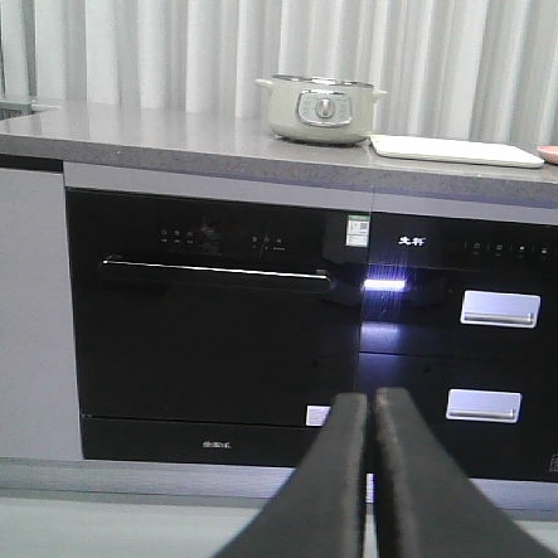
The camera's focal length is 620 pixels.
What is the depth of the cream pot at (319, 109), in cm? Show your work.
True size ≈ 23.1 cm
Endpoints: (268, 104), (372, 116)
Size in the image = √((372 - 268)² + (116 - 104)²) = 105 px
Distance from the camera = focal length · true size / size in the image = 620 · 23.1 / 105 = 136.4 cm
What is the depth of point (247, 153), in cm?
121.0
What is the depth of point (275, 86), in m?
1.363
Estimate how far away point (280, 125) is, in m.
1.370
